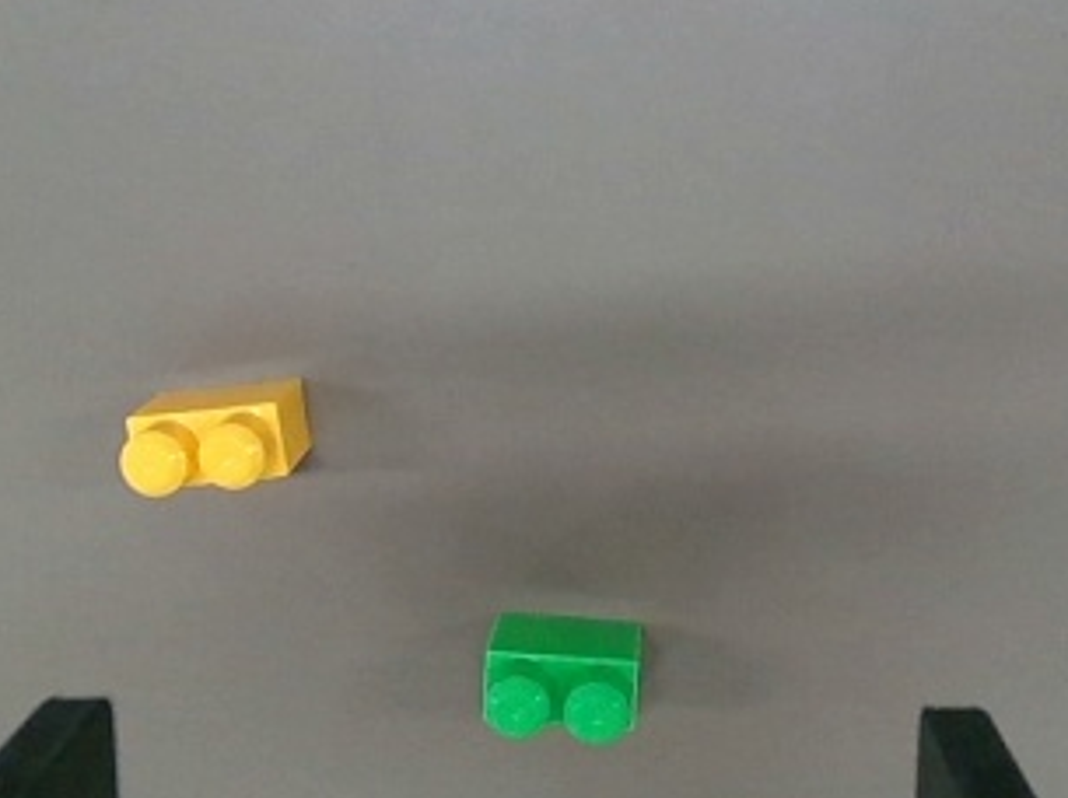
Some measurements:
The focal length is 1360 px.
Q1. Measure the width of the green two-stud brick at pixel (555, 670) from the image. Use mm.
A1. 43 millimeters.

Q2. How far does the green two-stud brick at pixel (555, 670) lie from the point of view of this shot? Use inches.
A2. 21.4 inches.

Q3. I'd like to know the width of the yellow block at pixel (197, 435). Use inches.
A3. 1.5 inches.

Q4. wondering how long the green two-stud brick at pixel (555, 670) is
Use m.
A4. 0.062 meters.

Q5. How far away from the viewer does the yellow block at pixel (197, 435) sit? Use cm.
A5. 53.1 centimeters.

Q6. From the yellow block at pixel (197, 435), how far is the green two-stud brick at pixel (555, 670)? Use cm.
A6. 17.0 centimeters.

